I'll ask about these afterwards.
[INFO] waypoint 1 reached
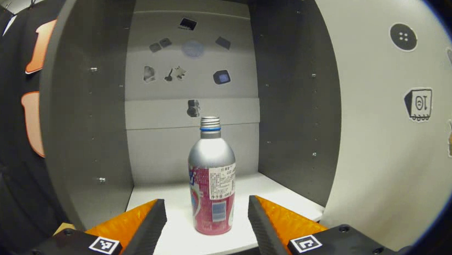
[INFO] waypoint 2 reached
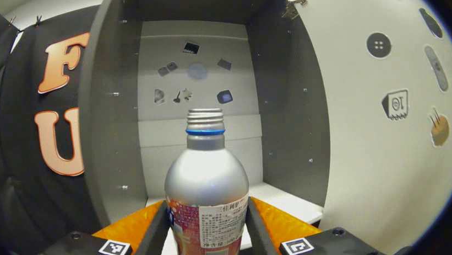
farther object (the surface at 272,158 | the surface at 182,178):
the surface at 272,158
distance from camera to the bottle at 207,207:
10.0 centimeters
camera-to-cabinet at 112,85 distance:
22.6 centimeters
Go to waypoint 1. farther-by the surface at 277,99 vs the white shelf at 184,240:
20.5 centimeters
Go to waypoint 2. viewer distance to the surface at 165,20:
47.1 centimeters
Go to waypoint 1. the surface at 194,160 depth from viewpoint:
21.5 centimeters
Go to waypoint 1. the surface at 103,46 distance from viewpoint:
19.9 centimeters
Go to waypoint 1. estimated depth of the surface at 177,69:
42.5 centimeters
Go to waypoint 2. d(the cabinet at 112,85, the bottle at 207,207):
24.5 centimeters
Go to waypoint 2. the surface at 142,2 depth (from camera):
31.7 centimeters
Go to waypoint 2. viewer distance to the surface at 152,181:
44.1 centimeters
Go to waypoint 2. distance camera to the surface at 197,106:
49.9 centimeters
